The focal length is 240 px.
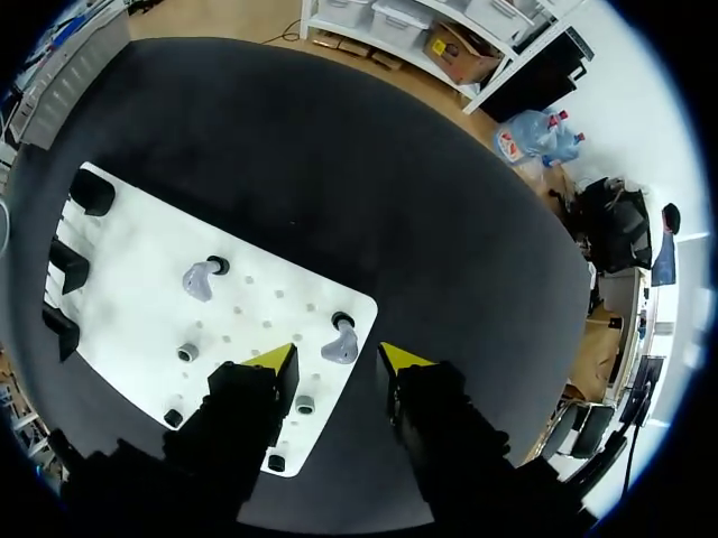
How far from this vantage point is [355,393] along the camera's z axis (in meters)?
0.142

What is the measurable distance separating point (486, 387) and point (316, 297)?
171 mm

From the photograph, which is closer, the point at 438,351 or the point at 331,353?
the point at 331,353

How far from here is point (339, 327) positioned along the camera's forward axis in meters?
0.123

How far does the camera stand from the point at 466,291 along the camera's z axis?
0.163m

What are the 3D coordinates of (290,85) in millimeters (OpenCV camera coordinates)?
(-45, -144, 151)

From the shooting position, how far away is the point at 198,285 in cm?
9.6

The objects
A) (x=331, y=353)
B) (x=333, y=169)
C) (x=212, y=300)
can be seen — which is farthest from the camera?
(x=333, y=169)

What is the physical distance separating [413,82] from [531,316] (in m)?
1.437

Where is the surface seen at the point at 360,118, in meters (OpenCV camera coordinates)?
(0.012, -0.110, 0.159)

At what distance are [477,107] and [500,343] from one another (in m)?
1.486

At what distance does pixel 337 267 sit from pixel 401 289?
4.5 cm

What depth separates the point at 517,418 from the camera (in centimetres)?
17.0

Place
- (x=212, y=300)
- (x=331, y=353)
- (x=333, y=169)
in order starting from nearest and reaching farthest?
(x=331, y=353) → (x=212, y=300) → (x=333, y=169)

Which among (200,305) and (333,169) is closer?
(200,305)

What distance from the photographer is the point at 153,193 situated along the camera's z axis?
0.416 feet

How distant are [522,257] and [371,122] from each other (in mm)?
180

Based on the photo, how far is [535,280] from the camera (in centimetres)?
18.1

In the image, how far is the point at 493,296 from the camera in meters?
0.168

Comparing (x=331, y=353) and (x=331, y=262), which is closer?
(x=331, y=353)

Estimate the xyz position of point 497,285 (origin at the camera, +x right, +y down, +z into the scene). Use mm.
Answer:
(128, 20, 170)

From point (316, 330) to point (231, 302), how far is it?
53mm

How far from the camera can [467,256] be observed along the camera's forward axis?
0.541 ft
